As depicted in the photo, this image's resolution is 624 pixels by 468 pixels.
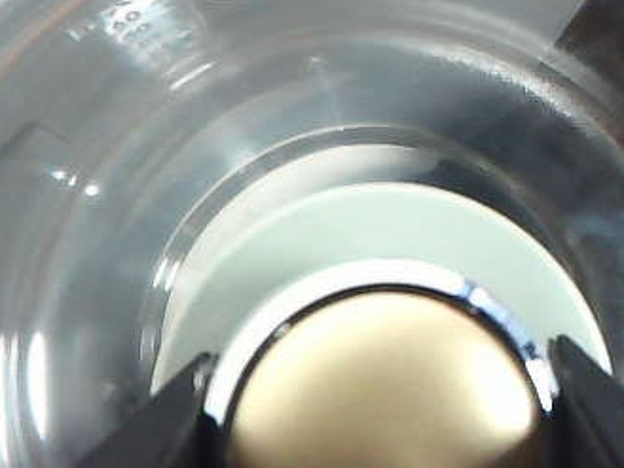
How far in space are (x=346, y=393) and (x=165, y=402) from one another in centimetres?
2.3

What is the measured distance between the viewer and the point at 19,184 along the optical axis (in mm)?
199

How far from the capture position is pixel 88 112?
0.650ft

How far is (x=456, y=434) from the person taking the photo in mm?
103

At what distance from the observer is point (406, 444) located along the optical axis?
0.103 m

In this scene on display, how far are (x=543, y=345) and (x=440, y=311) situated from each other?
2.8 cm

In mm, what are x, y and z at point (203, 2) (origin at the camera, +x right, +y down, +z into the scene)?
(-24, -52, 194)

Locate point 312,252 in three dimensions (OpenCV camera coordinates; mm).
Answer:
(0, 3, 127)

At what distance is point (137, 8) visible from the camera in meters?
0.188

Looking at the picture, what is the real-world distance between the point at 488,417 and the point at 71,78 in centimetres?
12.7

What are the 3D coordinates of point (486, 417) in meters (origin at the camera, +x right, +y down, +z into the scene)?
(0.021, 0.022, 0.103)

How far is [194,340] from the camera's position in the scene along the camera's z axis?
5.20 inches

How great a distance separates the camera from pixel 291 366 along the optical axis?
105 millimetres

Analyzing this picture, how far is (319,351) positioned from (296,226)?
0.091ft

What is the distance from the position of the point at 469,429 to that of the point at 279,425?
0.88 inches

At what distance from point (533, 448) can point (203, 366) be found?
4.4cm

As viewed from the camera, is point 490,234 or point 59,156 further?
point 59,156

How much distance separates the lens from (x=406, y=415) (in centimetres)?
10.4

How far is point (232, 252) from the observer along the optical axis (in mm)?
133
